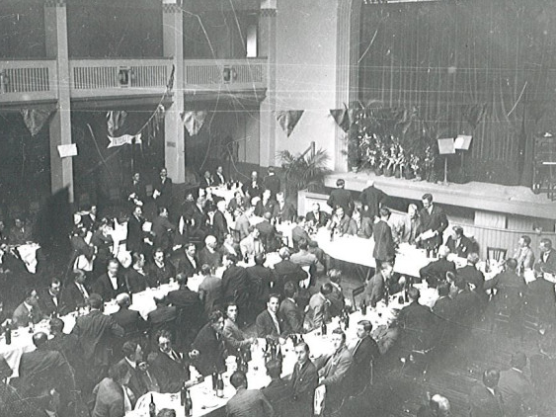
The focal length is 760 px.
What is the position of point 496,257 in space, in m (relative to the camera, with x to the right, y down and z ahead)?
(4.38, 0.98, 15.15)

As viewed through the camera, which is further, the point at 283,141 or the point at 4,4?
the point at 283,141

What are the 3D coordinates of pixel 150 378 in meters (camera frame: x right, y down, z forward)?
(-1.48, 1.98, 8.82)

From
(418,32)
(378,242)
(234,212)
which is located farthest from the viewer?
(418,32)

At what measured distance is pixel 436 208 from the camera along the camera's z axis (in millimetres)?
15074

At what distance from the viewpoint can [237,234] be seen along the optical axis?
15215 millimetres

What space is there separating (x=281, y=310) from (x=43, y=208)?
30.1 feet

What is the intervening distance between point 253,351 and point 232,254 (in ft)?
11.6

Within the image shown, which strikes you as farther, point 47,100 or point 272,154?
point 272,154

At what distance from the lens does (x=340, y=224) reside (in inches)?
611

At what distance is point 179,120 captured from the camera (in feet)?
72.3

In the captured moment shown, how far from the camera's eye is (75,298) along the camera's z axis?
10.8m

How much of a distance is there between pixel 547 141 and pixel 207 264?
10.0 meters

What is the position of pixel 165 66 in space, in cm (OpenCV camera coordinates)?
(-326, -411, 2193)

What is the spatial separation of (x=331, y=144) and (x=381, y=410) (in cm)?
1410

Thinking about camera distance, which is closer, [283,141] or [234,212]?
[234,212]

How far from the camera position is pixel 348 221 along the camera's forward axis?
15458mm

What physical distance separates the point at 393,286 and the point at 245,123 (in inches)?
529

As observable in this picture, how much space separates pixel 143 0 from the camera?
74.7ft

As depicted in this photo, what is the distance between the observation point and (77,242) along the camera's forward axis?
43.2 feet

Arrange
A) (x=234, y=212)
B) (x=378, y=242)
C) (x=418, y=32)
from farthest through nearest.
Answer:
(x=418, y=32)
(x=234, y=212)
(x=378, y=242)

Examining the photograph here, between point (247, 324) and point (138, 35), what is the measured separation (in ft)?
43.2

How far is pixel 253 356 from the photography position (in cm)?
955
